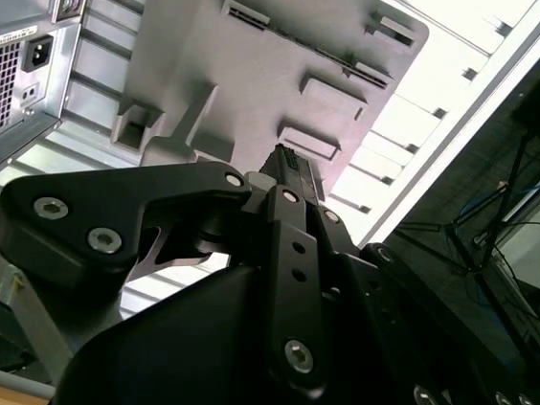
The range from the camera to the spot at pixel (390, 168) is 37.8 cm.
The range from the camera to the spot at pixel (279, 85) is 32.7 cm.
The range from the camera to the spot at pixel (41, 105) is 32.8 cm.
The range from the camera to the spot at pixel (482, 317) is 168.2 cm.
The range from the camera to the spot at pixel (305, 339) is 7.0 cm.
The range from the camera to the spot at pixel (254, 152) is 36.3 cm.
The spot at pixel (203, 32) sits 30.4 cm from the camera.
The spot at pixel (203, 32) lies at a distance from the spot at pixel (254, 152) of about 11.6 cm.
